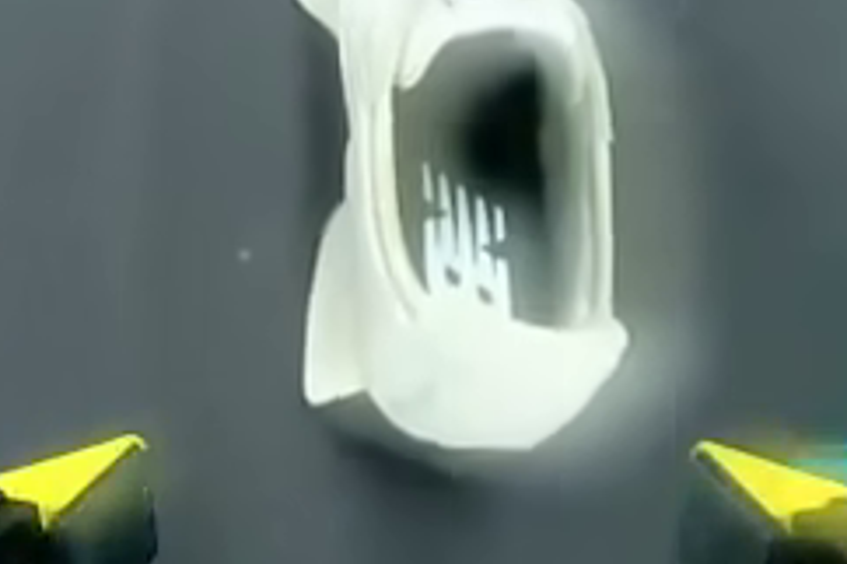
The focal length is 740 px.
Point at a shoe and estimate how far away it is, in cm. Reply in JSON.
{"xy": [418, 334], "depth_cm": 18.1}
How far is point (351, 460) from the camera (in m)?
0.253
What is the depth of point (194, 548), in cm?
23.0
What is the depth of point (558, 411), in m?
0.183
